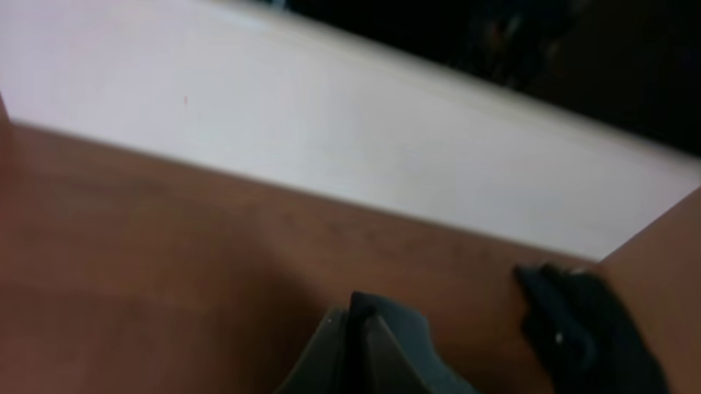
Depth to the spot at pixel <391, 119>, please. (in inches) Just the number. 29.3
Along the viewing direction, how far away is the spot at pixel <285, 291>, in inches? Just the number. 27.1
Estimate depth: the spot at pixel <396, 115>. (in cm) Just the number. 73.7
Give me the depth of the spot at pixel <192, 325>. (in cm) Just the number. 59.2
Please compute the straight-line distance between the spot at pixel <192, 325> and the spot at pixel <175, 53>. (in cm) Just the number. 48.2
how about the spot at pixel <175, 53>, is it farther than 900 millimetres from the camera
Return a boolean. False
